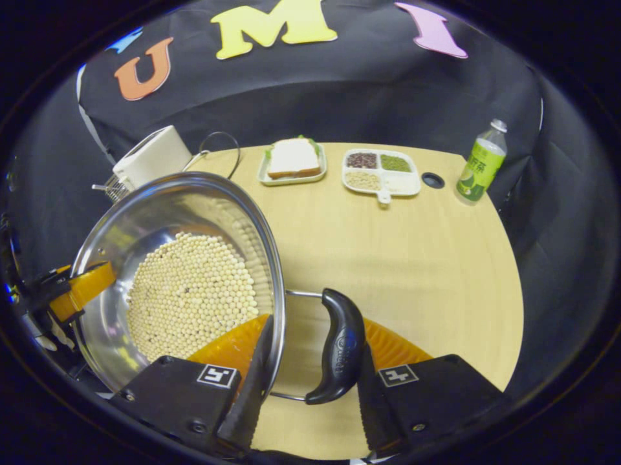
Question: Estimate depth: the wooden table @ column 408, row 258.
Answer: Close to 0.293 m.

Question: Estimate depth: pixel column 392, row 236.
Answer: Close to 0.321 m.

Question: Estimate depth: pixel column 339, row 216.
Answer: Close to 0.363 m.

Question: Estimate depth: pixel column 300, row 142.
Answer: Close to 0.464 m.

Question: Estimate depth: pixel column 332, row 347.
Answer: Close to 0.096 m.

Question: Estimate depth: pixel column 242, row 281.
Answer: Close to 0.195 m.

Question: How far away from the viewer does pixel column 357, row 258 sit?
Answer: 0.306 m, roughly.

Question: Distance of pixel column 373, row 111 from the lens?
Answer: It's roughly 0.502 m from the lens.

